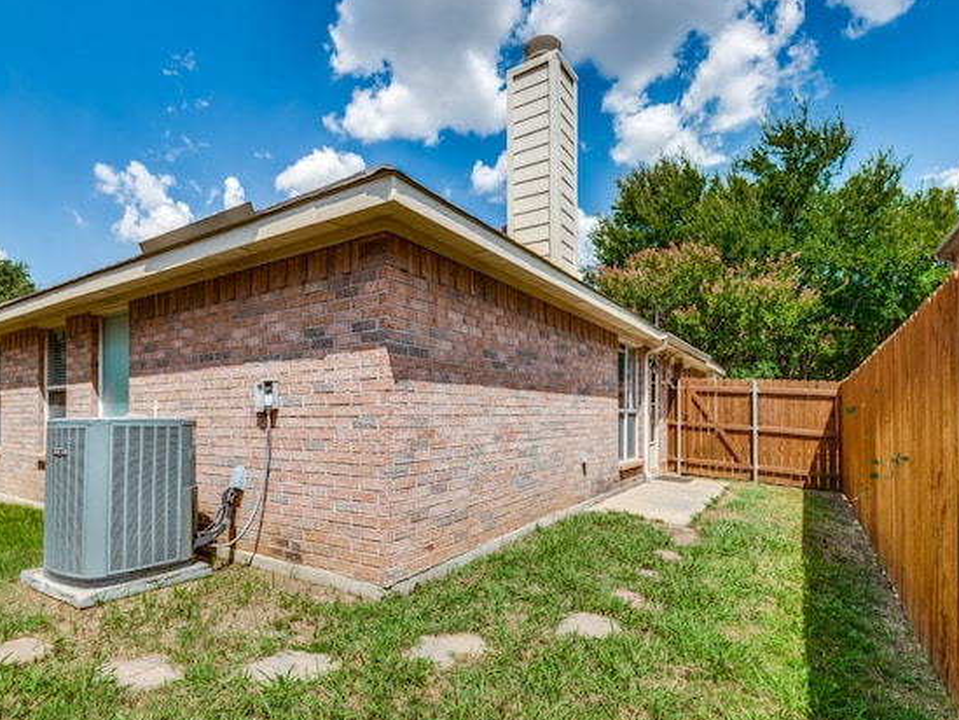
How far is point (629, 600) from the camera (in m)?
3.498
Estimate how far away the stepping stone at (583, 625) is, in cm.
306.1
